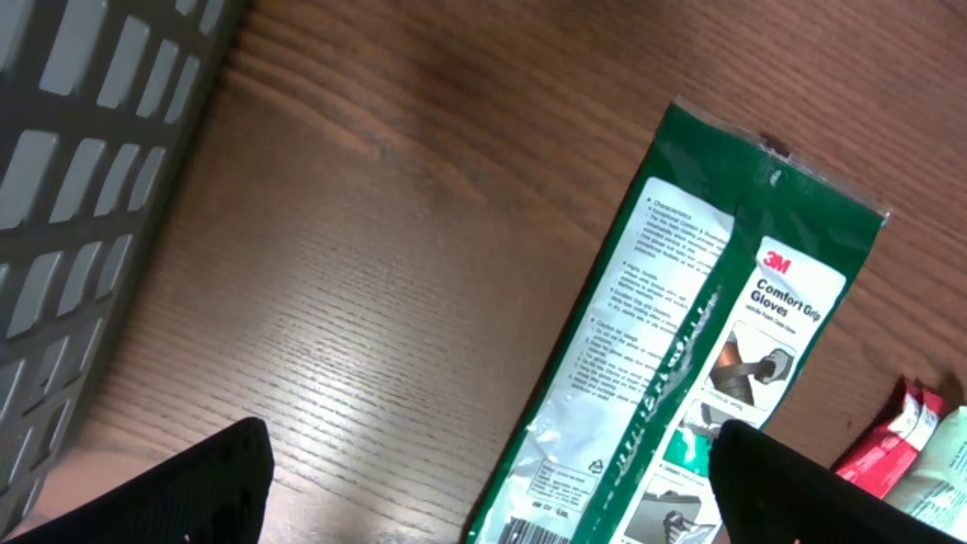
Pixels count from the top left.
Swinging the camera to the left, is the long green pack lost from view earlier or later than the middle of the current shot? earlier
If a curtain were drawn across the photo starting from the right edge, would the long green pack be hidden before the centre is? yes
